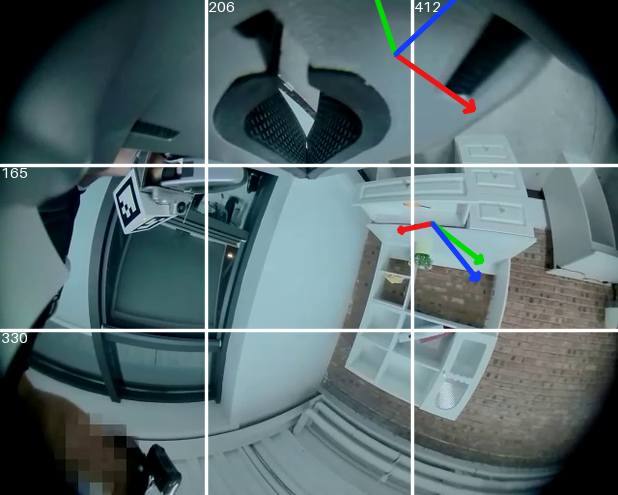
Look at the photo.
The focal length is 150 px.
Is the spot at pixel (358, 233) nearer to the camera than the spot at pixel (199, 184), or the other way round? the spot at pixel (199, 184)
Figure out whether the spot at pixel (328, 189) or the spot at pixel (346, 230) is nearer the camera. the spot at pixel (328, 189)
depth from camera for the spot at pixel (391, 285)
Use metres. around 1.33 meters
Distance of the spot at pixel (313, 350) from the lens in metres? around 1.25 meters
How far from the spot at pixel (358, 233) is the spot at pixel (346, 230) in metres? around 0.26 meters
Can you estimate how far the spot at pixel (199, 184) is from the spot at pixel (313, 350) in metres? around 1.54 meters
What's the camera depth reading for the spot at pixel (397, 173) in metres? around 1.28 meters
